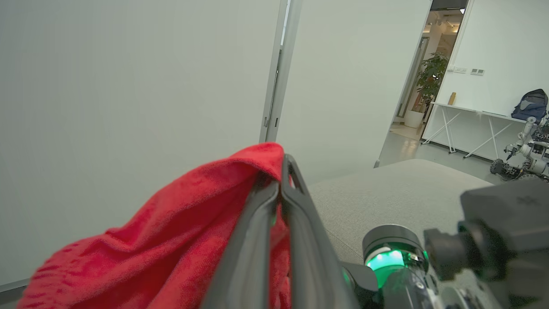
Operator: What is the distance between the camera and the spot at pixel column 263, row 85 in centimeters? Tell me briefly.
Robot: Roughly 73 cm.
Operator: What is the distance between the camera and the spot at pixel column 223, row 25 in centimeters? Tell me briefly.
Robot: Roughly 57 cm.
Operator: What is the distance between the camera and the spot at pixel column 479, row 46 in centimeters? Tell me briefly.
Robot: Roughly 309 cm.
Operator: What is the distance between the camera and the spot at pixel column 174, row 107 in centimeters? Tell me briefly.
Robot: Roughly 57 cm.
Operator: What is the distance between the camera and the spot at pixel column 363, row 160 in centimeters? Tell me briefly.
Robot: Roughly 135 cm.
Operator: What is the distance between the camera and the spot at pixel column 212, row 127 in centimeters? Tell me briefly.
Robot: Roughly 66 cm.
